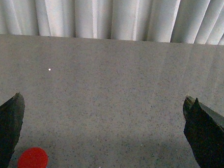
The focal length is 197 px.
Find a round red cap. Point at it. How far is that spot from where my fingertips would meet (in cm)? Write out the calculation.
Where the fingertips would meet: pixel (101, 101), depth ≈ 10.2 cm
Round red cap: pixel (33, 161), depth ≈ 24.7 cm
Ahead = object depth − fingertip depth = 24.7 − 10.2 = 14.5 cm
Right of the fingertips ≈ -7.4 cm
Down from the fingertips ≈ 10.8 cm
Straight-line distance = √(ahead² + right² + down²) = √(14.5² + (-7.4)² + 10.8²) = 19.5 cm
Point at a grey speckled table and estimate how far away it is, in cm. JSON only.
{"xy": [99, 72], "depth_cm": 54.1}
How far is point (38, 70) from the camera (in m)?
0.553
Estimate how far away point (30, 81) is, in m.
0.510
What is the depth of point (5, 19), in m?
0.731
